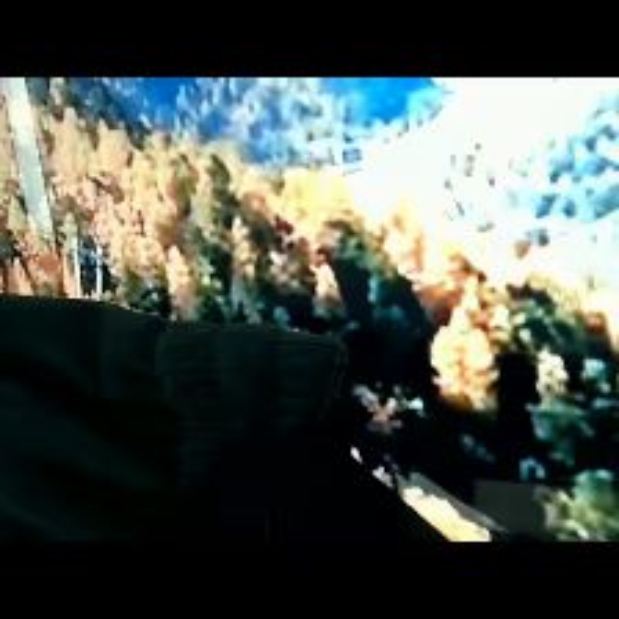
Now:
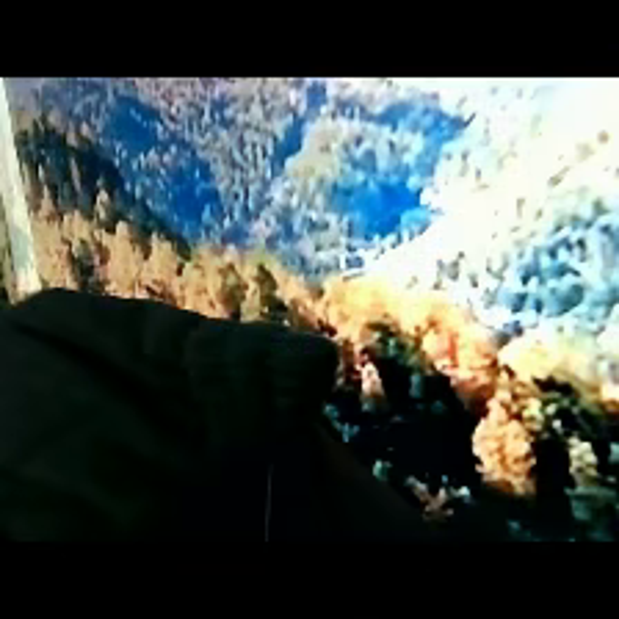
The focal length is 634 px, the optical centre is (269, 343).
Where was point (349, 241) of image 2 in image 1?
[346, 130]
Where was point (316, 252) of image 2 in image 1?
[307, 143]
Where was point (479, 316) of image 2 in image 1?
[500, 223]
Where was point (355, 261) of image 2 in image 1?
[352, 153]
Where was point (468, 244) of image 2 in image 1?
[493, 134]
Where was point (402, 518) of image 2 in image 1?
on the gripper
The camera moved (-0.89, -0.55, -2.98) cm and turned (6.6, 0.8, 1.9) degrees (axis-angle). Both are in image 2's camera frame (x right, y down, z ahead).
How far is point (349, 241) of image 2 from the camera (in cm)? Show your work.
Match in image 1: (346, 130)
Lens distortion: small
Corrected for the turn = (346, 130) rotated by (-6.6, -0.8, -1.9) degrees = (329, 207)
Shift in y = 207 - 241 = -34 px
Pixels from centre = 207 - 343 = -136 px
Depth = (focal length * move down - pixels from centre * move ahead) / shift = (634 * (-0.55) - (-136) * (-2.98)) / (-34) = (-348.7 - 405.28) / (-34) = -753.98 / (-34) = 22.2 cm
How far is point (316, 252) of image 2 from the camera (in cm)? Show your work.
Match in image 1: (307, 143)
Lens distortion: small
Corrected for the turn = (307, 143) rotated by (-6.6, -0.8, -1.9) degrees = (292, 220)
Shift in y = 220 - 252 = -32 px
Pixels from centre = 220 - 343 = -123 px
Depth = (focal length * move down - pixels from centre * move ahead) / shift = (634 * (-0.55) - (-123) * (-2.98)) / (-32) = (-348.7 - 366.54) / (-32) = -715.24 / (-32) = 22.4 cm
